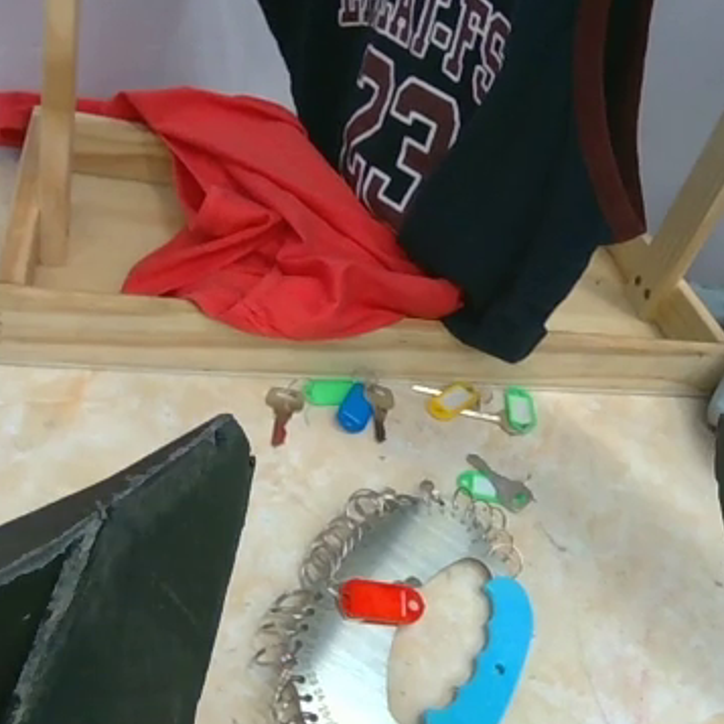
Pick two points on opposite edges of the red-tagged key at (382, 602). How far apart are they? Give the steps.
Physical span ≈ 4.8 cm
Edges: (336, 597), (423, 608)
Span in pixels = √((423 - 336)² + (608 - 597)²) = 88 px
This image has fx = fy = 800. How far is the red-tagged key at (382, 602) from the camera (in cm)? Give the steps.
Distance from the camera = focal length · physical span / span in pixels = 800 · 4.8 / 88 = 43.6 cm
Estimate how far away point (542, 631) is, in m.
0.47
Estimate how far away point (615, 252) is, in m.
0.84
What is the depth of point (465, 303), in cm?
55.4
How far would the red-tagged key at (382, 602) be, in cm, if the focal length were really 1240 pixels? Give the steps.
Distance from the camera = focal length · physical span / span in pixels = 1240 · 4.8 / 88 = 67.6 cm
